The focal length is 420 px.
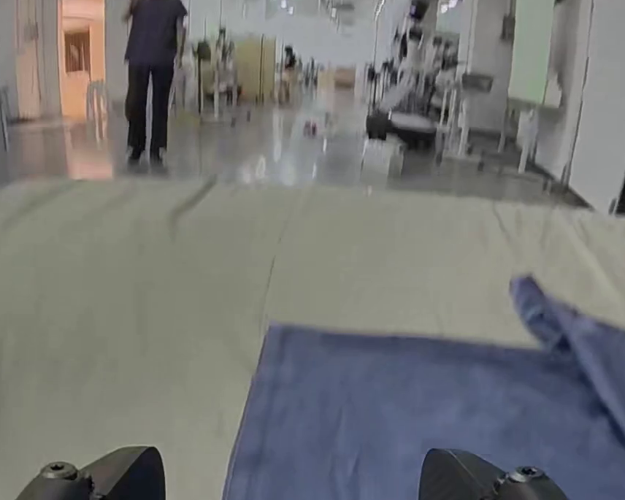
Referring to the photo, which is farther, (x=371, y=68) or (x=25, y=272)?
(x=371, y=68)

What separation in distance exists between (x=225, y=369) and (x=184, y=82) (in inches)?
245.93

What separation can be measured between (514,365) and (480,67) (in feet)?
18.44

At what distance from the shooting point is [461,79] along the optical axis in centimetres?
375.0

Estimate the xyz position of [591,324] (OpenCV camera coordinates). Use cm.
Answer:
(38.7, 9.8, 48.9)

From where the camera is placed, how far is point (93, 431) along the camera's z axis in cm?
29.3

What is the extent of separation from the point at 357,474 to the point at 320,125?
5122 mm

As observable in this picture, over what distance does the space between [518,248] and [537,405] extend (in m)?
0.42

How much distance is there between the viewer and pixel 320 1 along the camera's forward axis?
6180 millimetres

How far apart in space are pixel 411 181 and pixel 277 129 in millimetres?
2375

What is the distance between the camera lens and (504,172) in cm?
361.1

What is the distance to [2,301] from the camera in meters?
0.45

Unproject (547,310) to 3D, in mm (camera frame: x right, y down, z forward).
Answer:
(328, 81, 518)

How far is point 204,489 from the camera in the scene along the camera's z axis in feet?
0.86

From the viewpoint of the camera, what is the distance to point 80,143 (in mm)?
4216

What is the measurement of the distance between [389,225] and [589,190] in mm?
2816

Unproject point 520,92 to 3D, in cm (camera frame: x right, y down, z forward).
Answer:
(208.2, -158.9, 366.8)

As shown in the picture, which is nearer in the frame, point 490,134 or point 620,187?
point 620,187

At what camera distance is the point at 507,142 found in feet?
15.77

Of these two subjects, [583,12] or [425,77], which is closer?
[583,12]

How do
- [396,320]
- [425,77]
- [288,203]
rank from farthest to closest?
[425,77], [288,203], [396,320]

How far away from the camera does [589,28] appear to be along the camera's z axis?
2.63m

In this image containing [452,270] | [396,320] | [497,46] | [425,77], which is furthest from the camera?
[497,46]
